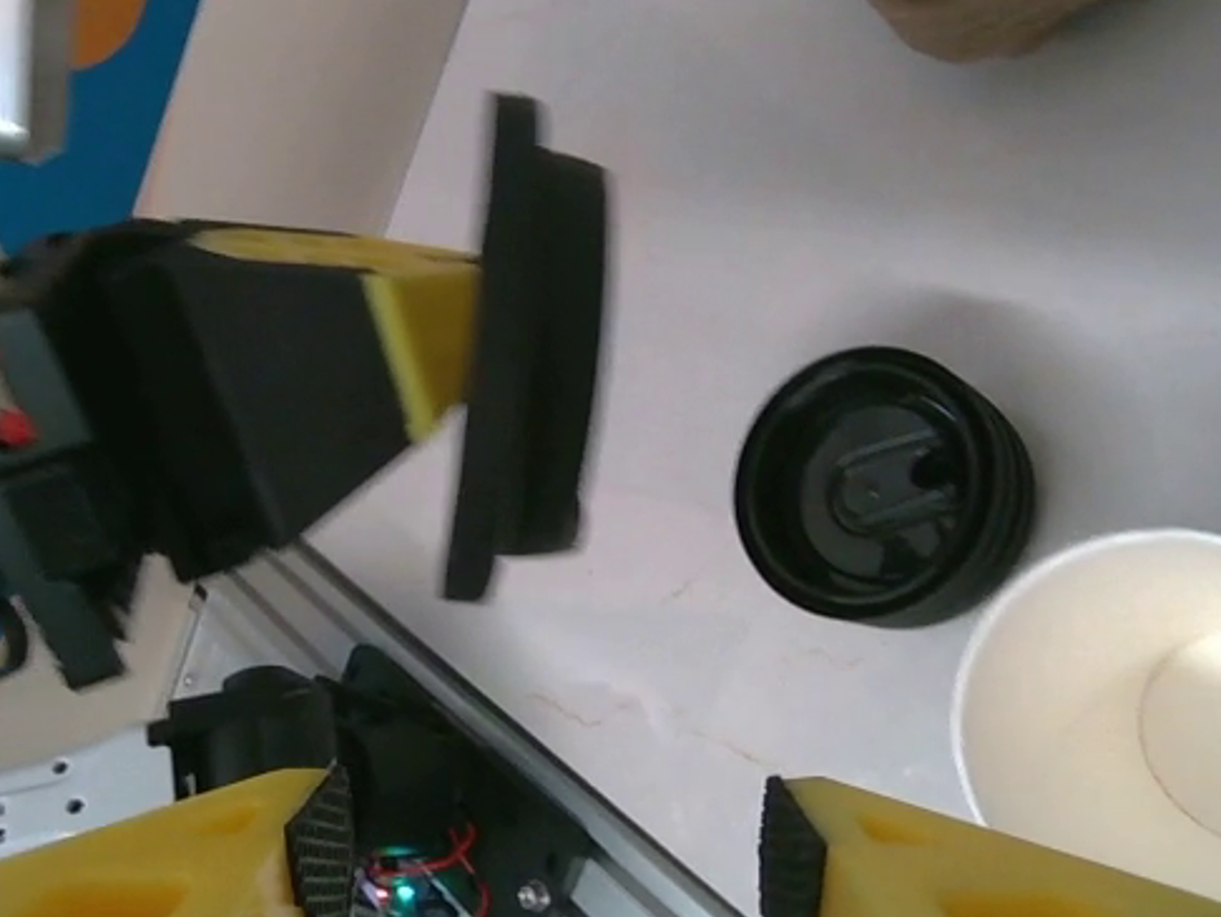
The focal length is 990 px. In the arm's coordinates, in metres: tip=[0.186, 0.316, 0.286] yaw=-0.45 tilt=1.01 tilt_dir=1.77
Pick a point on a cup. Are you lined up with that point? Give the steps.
Cup: pixel (1154, 689)
Where the gripper would land, going straight down: (1205, 769)
Error right in the image ≈ -0.010 m
Error up in the image ≈ 0.023 m
Image right, in the arm's axes = (cos(yaw), sin(yaw)) = (cos(-0.45), sin(-0.45)) = (0.900, -0.435)
Image up, in the arm's axes = (-sin(yaw), cos(yaw)) = (0.435, 0.900)
Move = error right · image right + error up · image up = -0.010 · (0.900, -0.435) + 0.023 · (0.435, 0.900) = (0.001, 0.025) m
New position = tip + move = (0.186, 0.316) + (0.001, 0.025) = (0.187, 0.341) m
Distance to move = √(0.001² + 0.025²) = 0.025 m
Lined up (within 0.02 m)? 0.025 ≥ 0.02, so no
